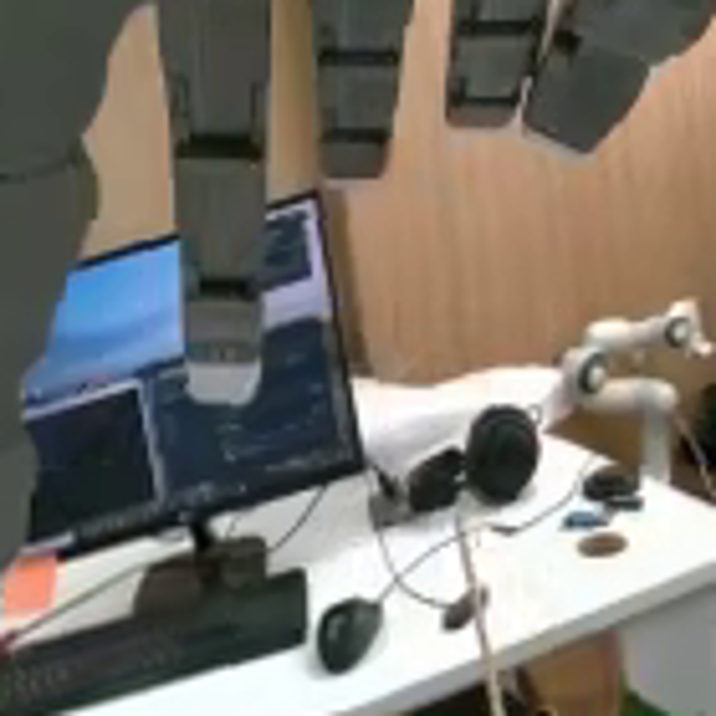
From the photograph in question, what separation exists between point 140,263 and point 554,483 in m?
0.671

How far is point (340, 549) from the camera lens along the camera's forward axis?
104.3 cm

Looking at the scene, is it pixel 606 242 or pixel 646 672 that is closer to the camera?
pixel 646 672

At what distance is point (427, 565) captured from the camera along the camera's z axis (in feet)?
3.051

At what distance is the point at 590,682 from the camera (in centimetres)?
196.7

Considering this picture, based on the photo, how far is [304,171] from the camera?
274.7cm

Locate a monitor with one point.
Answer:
(181, 396)

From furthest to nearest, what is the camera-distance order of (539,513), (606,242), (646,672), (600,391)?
(606,242)
(600,391)
(539,513)
(646,672)

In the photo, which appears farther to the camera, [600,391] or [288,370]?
[600,391]

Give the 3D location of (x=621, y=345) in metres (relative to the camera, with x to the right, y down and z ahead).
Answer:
(0.977, -0.034, 2.664)

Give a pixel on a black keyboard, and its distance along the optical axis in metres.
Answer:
[135,652], 0.863 metres

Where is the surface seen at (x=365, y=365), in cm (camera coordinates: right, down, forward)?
(2.5, 2.3, 263.7)

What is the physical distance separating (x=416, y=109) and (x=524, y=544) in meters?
1.972

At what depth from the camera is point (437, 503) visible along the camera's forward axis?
3.514 feet

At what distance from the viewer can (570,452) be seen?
117.3 cm

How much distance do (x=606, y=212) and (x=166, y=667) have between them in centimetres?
255.5

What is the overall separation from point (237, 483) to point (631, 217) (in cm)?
240.7

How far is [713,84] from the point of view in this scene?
301.6 cm

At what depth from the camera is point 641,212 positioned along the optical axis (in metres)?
2.976
